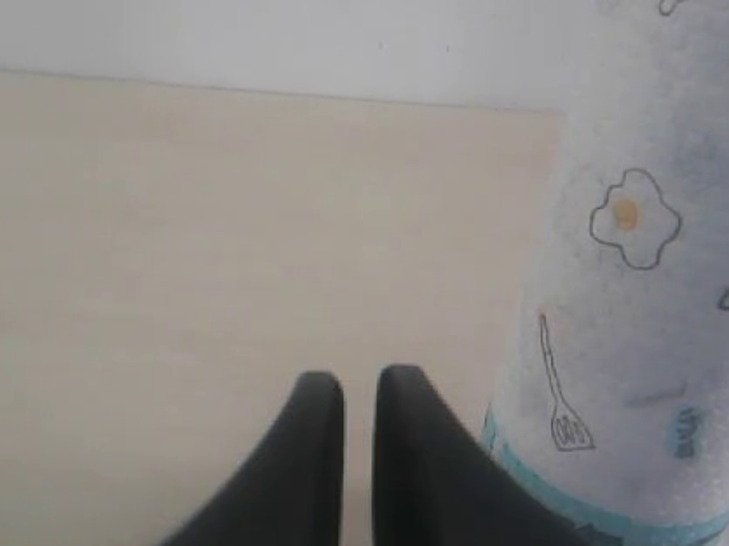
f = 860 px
I'd like the distance from the camera to pixel <490, 375>. Give it in mm. Just the number. Answer: 408
Checking: how far is the roll at pixel <694, 246> from my camera right now? Give it in mm. Just the number. Answer: 202
How far is pixel <79, 288> located from the roll at pixel <694, 246>? Give it in mm. Just the number. Answer: 318
In the actual world, pixel <119, 187> is how far from pixel <401, 72>? Give it in mm. Just the number. Answer: 249
